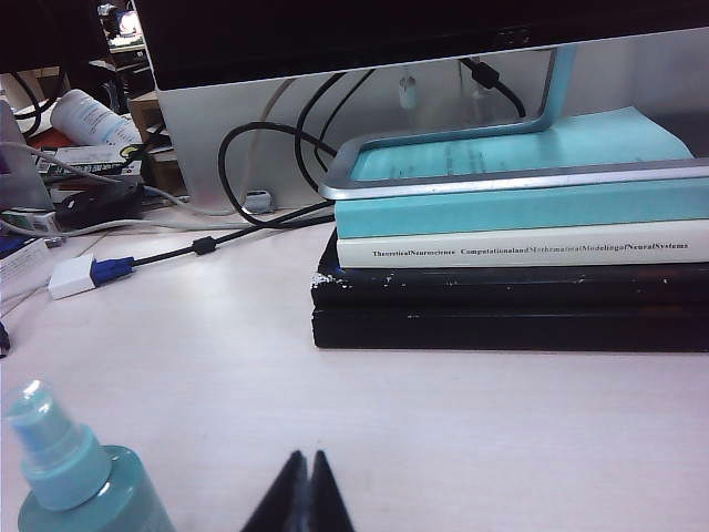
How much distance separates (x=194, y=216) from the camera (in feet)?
2.089

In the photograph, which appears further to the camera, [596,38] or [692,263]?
[596,38]

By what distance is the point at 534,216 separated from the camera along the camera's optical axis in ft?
1.097

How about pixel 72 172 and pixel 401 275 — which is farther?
pixel 72 172

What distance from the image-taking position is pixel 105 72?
784 mm

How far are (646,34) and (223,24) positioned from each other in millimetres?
302

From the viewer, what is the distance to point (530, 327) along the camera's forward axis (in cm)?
33.3

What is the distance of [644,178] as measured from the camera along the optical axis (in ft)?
1.034

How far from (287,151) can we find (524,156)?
0.287 metres

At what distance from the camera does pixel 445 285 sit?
13.45 inches

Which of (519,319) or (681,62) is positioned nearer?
(519,319)

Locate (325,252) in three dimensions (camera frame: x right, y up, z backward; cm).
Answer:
(-2.8, 1.0, -40.1)

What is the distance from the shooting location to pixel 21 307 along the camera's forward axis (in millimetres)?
489

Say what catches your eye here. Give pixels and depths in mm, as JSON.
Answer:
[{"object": "sprayer", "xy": [76, 482], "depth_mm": 174}]

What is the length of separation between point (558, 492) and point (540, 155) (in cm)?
24.0

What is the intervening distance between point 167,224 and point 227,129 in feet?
0.450

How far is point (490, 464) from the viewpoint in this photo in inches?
10.56

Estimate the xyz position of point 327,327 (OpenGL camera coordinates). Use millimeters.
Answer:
(-24, -45, -363)
